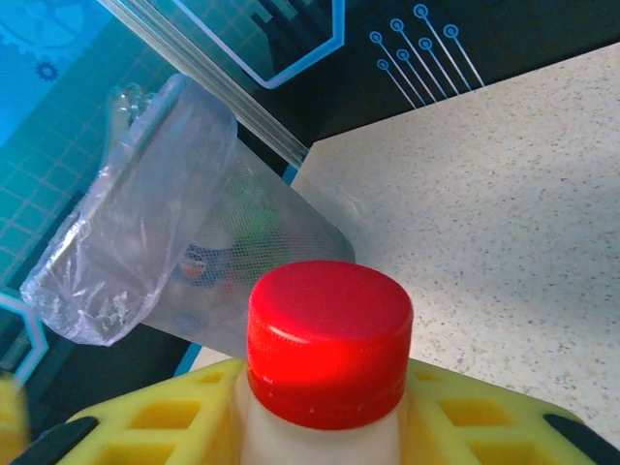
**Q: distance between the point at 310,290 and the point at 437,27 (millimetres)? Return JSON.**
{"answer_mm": 488}

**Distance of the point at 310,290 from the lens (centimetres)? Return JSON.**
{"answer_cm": 7.0}

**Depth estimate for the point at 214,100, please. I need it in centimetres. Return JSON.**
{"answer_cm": 37.3}

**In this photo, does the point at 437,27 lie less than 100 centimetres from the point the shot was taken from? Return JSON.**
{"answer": true}

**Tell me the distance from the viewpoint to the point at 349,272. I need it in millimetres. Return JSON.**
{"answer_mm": 77}

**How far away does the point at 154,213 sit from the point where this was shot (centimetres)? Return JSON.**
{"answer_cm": 30.2}

